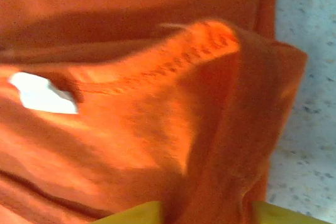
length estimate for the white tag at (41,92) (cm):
3
